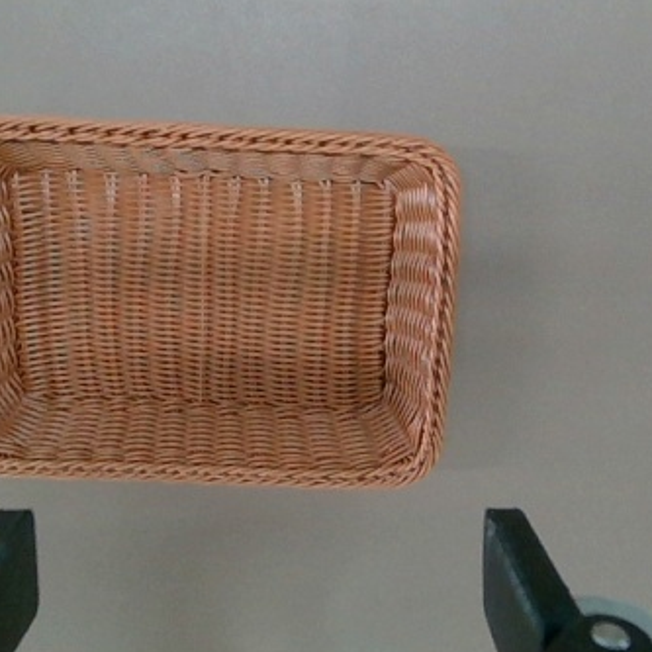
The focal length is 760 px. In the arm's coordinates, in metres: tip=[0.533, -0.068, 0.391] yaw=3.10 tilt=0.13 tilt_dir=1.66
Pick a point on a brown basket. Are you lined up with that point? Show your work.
Brown basket: at (171, 300)
Spot straight below the gripper: (284, 210)
Offset right in the picture ≈ -0.083 m
Offset up in the picture ≈ -0.064 m
Picture right, in the arm's axes = (cos(yaw), sin(yaw)) = (cos(3.10), sin(3.10)) = (-0.999, 0.042)
Picture up, in the arm's axes = (-sin(yaw), cos(yaw)) = (-0.042, -0.999)
Move = offset right × picture right + offset up × picture up = -0.083 × (-0.999, 0.042) + (-0.064) × (-0.042, -0.999) = (0.086, 0.060) m
Target = tip + move = (0.533, -0.068) + (0.086, 0.060) = (0.619, -0.008) m
Distance to move = √(0.086² + 0.060²) = 0.105 m
Lined up (within 0.02 m)? 0.105 ≥ 0.02, so no
